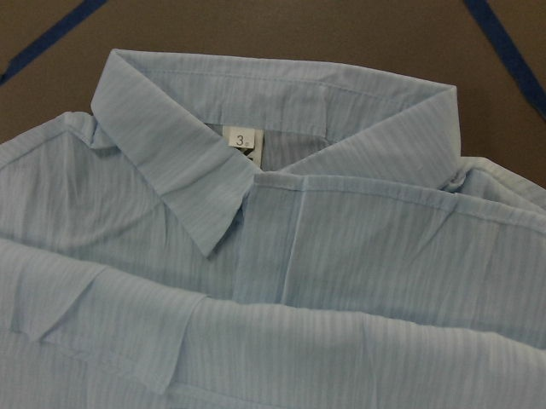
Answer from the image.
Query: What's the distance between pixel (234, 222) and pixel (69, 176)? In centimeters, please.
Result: 11.2 cm
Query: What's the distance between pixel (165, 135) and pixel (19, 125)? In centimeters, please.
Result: 10.3 cm
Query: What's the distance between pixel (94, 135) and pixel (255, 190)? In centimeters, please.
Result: 11.0 cm
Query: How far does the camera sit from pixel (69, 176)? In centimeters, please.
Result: 25.4 cm
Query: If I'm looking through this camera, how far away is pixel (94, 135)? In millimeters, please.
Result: 250 mm
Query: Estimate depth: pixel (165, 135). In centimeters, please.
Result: 24.3 cm
